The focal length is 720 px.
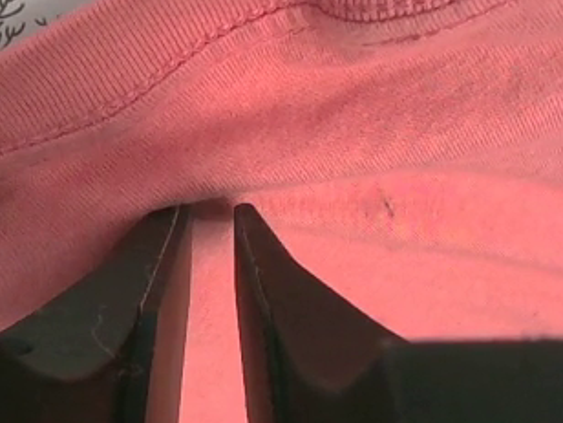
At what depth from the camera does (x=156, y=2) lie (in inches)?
4.30

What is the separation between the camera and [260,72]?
12.4cm

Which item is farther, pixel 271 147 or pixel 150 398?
pixel 271 147

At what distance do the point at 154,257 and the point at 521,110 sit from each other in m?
0.082

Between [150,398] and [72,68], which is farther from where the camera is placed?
[72,68]

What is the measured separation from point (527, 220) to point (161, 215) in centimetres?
11.2

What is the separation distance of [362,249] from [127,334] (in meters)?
0.110

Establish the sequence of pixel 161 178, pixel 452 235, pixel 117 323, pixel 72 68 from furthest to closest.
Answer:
pixel 452 235
pixel 161 178
pixel 72 68
pixel 117 323

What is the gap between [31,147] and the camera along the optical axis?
11.8 cm

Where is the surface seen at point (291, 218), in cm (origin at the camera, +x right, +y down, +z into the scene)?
(0.2, 0.1, 16.5)

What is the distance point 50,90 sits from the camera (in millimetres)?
113

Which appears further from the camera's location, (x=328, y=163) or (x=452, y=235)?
(x=452, y=235)

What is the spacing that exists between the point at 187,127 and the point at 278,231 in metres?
0.046

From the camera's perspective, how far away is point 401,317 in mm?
208

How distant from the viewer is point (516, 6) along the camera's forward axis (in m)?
0.117

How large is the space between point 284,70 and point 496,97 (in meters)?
0.045

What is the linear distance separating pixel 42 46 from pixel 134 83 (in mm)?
16

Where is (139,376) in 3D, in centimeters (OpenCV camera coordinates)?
(-1.5, 1.7, 7.6)

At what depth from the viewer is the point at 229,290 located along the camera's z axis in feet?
0.560

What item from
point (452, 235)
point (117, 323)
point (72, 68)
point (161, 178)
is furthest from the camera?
point (452, 235)

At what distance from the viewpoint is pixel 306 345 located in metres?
0.079

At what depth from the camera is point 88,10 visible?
0.108 m

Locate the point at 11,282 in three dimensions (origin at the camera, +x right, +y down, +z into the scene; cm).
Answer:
(-5.2, 1.4, 13.6)
